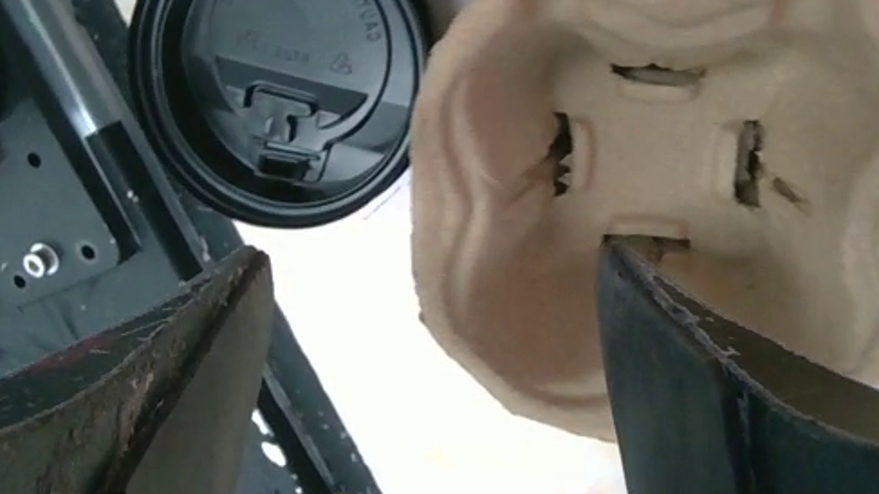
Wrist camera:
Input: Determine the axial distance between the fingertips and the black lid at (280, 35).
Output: Something like 9.7 cm.
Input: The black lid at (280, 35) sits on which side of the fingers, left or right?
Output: Pretty sure it's left.
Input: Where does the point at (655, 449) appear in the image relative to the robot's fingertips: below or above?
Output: The point at (655, 449) appears below the robot's fingertips in the image.
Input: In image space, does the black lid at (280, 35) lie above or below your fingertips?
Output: In the image, the black lid at (280, 35) is above the fingertips.
